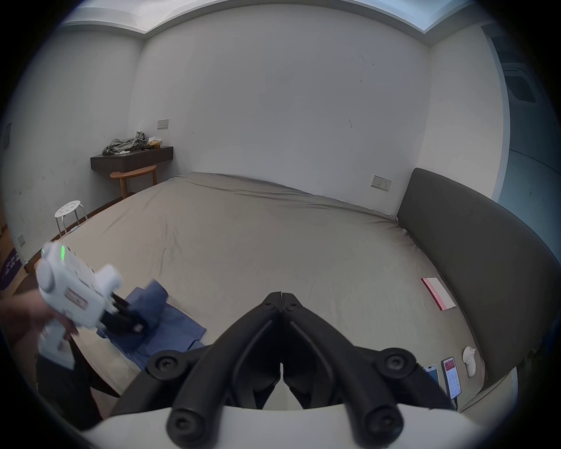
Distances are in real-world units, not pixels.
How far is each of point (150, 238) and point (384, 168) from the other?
161.3 centimetres

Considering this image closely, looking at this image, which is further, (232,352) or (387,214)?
(387,214)

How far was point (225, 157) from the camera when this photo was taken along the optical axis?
53.48 inches

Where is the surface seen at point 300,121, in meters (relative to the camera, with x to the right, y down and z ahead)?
(0.156, -0.803, 1.126)

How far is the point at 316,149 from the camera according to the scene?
1209 mm

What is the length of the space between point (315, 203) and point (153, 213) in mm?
1027

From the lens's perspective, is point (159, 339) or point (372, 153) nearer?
point (159, 339)

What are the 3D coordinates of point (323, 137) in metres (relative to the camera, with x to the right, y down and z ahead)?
(0.340, -0.682, 1.152)

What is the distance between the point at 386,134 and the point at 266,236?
1240 mm

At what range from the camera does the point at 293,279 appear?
52.0 centimetres

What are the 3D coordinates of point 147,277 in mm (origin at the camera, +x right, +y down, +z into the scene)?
(-408, 161, 391)

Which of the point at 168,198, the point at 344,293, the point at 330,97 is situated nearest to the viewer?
the point at 344,293

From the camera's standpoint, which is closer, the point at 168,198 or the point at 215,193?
the point at 168,198

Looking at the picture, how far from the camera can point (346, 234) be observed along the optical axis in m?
0.854

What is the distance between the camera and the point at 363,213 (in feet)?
3.944

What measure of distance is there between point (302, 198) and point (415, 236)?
0.902 metres

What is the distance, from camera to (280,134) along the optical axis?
1200 millimetres

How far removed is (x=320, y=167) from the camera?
49.86 inches

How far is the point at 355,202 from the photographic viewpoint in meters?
1.345

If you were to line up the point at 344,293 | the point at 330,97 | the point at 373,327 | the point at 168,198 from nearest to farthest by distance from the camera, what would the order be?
the point at 373,327 → the point at 344,293 → the point at 168,198 → the point at 330,97

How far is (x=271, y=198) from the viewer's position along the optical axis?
44.06 inches

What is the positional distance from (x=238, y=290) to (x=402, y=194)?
1516mm

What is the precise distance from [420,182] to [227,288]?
142.8 cm
